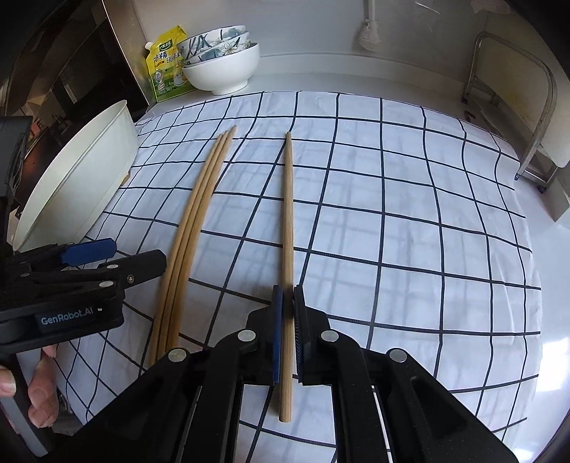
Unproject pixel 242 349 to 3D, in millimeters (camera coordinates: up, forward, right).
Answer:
(-37, 69, -15)

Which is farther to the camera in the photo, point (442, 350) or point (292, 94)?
point (292, 94)

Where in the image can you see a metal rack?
(513,106)

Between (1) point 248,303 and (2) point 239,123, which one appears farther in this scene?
(2) point 239,123

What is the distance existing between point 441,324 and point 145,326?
0.660 feet

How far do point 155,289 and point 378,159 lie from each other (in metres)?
0.214

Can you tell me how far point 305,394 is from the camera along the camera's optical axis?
0.327ft

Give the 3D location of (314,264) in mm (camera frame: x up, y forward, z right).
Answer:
(-14, 137, 17)

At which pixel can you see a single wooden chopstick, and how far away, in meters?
[288,213], 0.156 meters

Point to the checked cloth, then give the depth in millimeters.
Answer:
[409,232], 137 millimeters

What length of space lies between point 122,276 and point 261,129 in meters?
0.200

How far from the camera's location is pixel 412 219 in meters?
0.141

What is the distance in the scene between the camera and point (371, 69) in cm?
27.6

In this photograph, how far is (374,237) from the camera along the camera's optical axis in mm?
140

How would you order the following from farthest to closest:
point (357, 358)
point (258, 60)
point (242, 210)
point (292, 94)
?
point (258, 60), point (292, 94), point (242, 210), point (357, 358)

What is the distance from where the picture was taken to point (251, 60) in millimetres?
252

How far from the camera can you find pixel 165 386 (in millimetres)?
49

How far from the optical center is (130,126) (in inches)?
8.24

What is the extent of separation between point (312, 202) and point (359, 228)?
4.0 centimetres

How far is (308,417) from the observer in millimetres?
92
